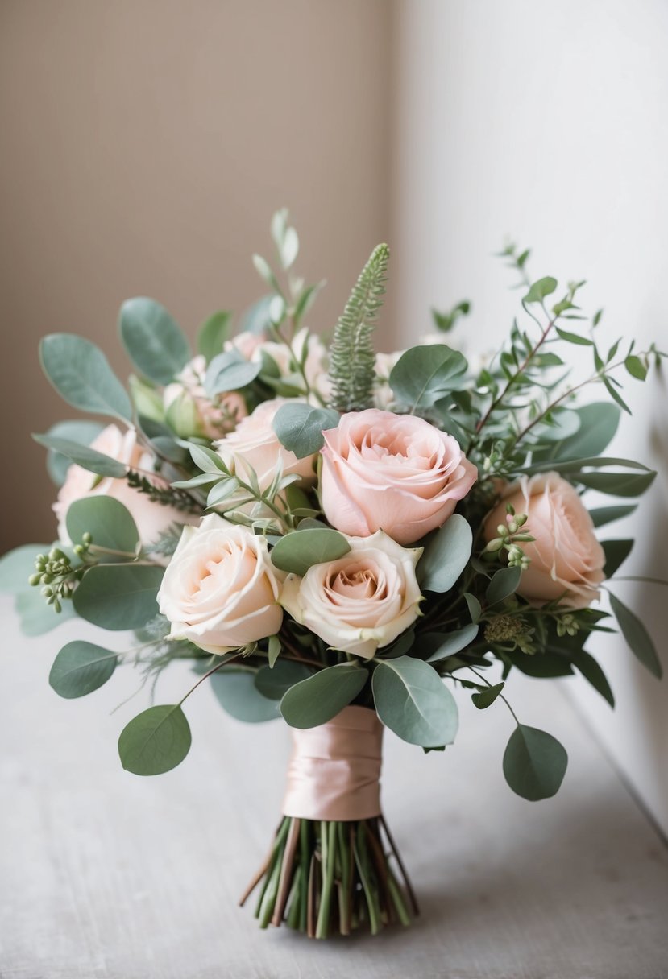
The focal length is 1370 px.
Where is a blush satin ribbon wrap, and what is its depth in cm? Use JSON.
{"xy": [336, 769], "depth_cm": 63.4}
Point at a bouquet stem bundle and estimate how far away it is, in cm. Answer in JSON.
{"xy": [332, 878], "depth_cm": 63.3}
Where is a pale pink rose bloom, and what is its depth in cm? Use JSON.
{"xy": [391, 475], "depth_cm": 55.5}
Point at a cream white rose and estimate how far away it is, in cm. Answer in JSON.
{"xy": [358, 595], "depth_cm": 55.3}
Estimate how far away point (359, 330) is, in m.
0.607
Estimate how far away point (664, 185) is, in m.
0.646
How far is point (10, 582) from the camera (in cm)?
67.6
